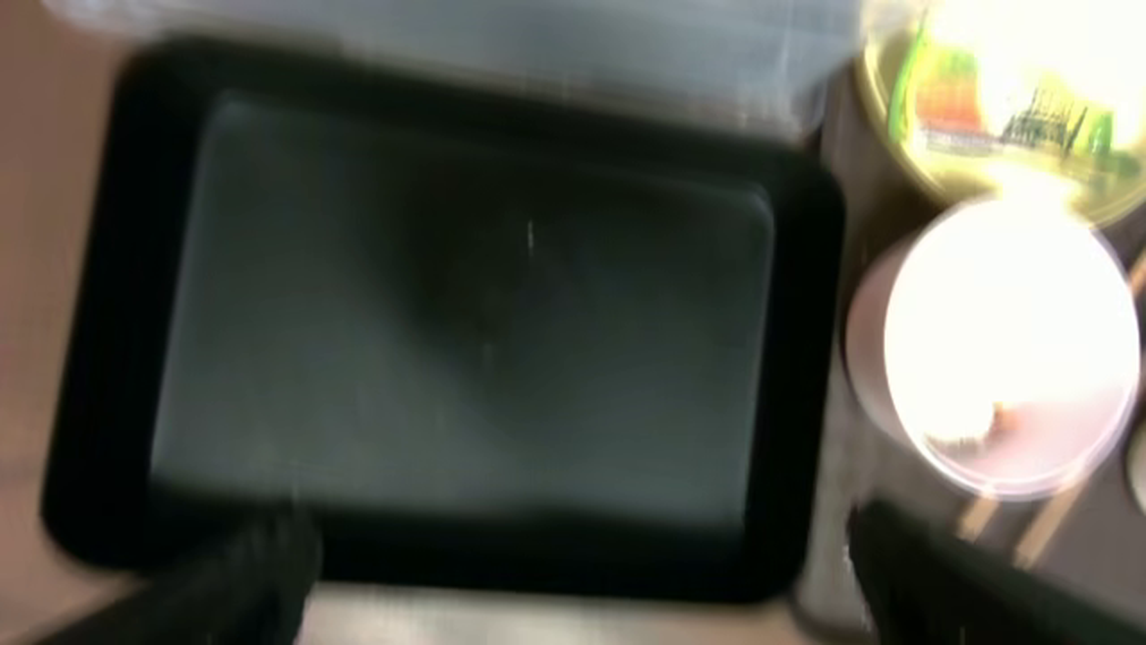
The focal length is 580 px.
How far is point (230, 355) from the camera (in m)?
0.230
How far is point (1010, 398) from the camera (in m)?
0.270
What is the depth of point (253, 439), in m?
0.231
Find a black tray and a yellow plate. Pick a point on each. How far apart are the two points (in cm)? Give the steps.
Black tray: pixel (455, 310), depth ≈ 24.5 cm
Yellow plate: pixel (957, 178), depth ≈ 27.8 cm
Difference across the image ≈ 24.3 cm
Depth difference = 27.8 − 24.5 = 3.3 cm
Straight-line distance = √(difference across the image² + depth difference²) = √(24.3² + 3.3²) = 24.5 cm
